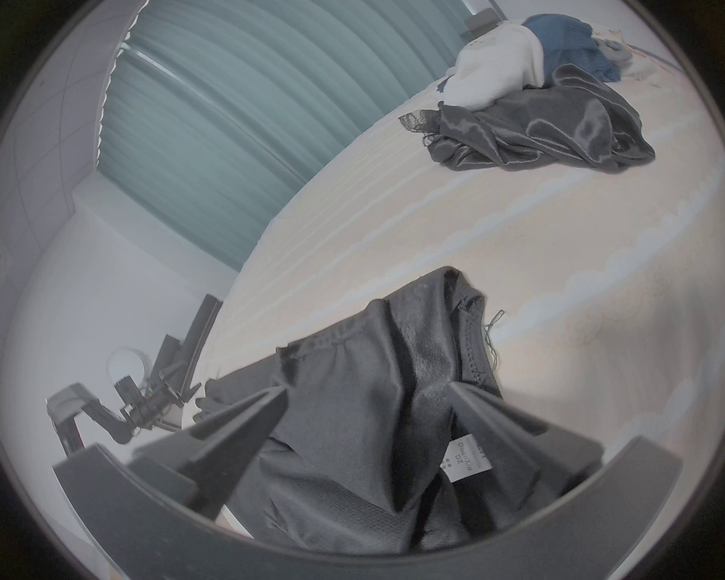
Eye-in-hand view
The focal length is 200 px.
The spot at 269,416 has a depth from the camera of 7 centimetres.
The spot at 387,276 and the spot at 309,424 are 14 centimetres apart.
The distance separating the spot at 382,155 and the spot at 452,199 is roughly 30 centimetres.
